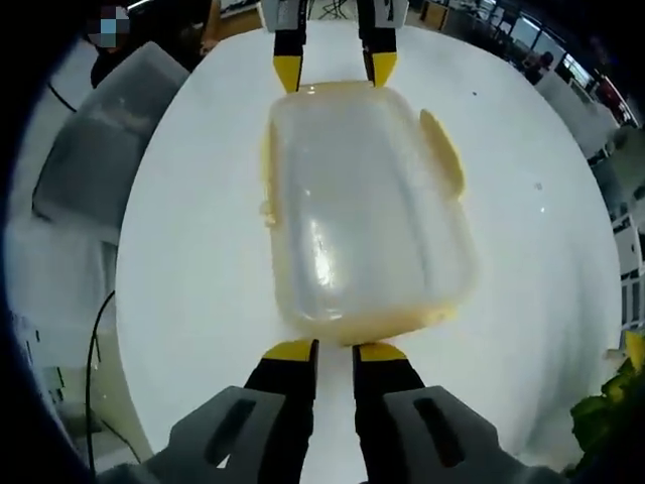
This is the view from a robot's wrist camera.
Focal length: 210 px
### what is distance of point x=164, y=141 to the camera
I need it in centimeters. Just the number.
22.5

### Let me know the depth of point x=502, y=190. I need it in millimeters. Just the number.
195

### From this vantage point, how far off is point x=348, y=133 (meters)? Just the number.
0.207

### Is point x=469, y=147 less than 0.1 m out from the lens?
No.

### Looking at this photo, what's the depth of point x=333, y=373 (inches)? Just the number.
5.8

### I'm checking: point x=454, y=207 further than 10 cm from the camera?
Yes.

